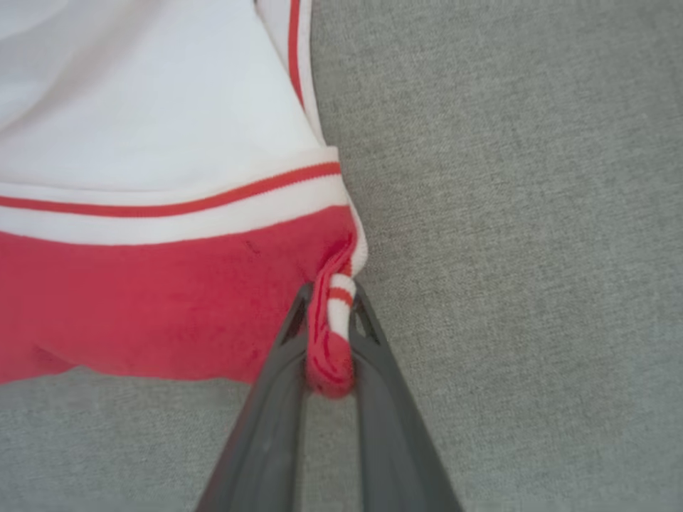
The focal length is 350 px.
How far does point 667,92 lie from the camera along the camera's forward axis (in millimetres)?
119

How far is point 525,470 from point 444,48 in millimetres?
153

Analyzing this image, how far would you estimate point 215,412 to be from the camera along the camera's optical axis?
123 mm

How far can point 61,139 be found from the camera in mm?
133

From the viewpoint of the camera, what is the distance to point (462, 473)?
0.118m

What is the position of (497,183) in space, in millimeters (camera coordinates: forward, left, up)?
(120, -53, 25)

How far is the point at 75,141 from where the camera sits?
0.133m

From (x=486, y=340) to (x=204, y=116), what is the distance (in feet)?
0.420

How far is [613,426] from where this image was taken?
0.114 metres

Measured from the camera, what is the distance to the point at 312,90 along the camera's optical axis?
0.126m

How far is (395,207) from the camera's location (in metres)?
0.122

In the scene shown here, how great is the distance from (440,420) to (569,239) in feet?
0.251

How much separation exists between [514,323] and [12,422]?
0.649ft

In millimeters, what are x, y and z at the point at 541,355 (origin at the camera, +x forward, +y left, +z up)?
(116, -69, -34)

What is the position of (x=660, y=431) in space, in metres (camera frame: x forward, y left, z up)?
(0.113, -0.113, -0.062)

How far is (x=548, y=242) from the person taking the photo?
0.385 ft

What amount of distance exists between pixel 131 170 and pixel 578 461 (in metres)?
0.194

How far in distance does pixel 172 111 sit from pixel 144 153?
0.74 inches
